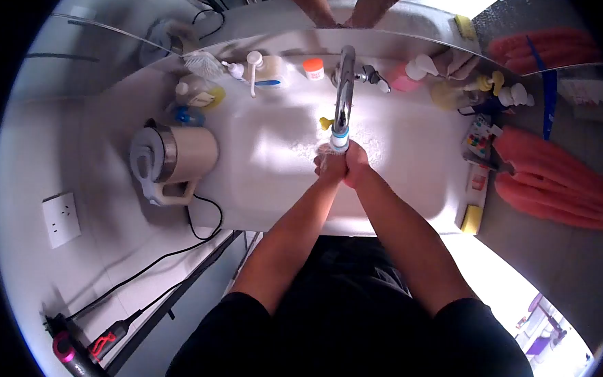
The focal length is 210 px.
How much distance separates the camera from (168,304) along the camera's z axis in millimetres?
461

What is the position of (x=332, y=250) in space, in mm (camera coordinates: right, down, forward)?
(80, 162, 526)

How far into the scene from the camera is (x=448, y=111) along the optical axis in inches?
18.36

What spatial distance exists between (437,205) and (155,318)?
890mm

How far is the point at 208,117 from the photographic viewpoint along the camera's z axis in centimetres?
56.5

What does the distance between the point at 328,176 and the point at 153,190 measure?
0.398m

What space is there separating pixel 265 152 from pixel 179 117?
1.002 feet

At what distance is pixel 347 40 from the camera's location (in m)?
0.382

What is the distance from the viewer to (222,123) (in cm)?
57.5

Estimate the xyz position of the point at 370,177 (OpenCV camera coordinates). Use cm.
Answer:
(15.3, -2.6, 45.1)

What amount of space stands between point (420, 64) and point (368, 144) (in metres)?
0.359

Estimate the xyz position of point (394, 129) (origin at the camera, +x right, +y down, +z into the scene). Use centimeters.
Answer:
(29.0, -18.9, 59.8)

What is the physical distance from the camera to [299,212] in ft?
1.326

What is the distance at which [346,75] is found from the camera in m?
0.278

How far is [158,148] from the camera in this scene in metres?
0.348

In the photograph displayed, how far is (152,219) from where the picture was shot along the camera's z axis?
18.02 inches
